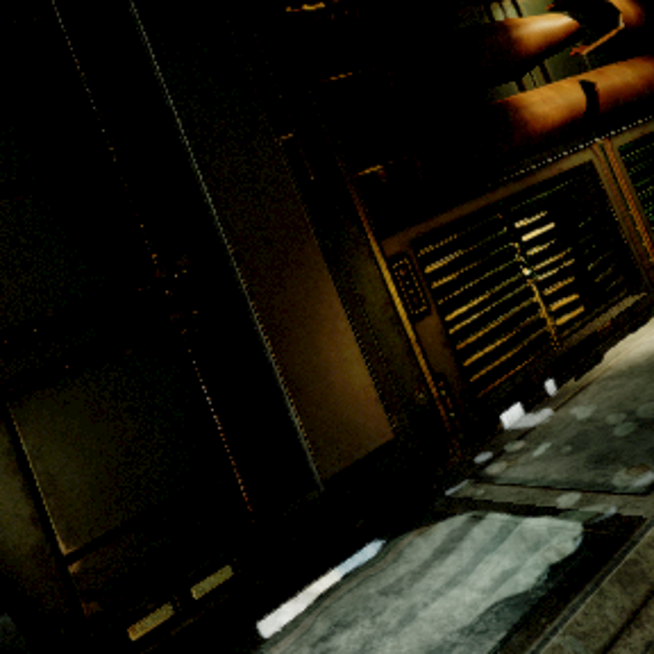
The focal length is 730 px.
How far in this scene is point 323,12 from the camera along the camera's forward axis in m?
2.71

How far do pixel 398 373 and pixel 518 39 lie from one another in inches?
69.5

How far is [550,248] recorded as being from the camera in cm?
328

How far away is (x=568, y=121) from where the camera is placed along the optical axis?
11.4 ft

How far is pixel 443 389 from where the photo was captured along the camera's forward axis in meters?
2.80

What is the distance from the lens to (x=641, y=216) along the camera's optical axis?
3621mm

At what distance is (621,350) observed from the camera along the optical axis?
10.7ft

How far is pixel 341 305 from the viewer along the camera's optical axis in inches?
97.2

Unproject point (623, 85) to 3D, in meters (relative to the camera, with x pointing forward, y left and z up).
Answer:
(3.74, -1.61, 1.32)

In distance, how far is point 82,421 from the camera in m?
2.10

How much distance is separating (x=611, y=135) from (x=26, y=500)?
122 inches

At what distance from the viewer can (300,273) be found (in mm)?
2406

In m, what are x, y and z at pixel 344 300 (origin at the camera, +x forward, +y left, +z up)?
(2.47, -0.06, 0.11)

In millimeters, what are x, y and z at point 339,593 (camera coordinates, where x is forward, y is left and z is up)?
(2250, -37, -725)
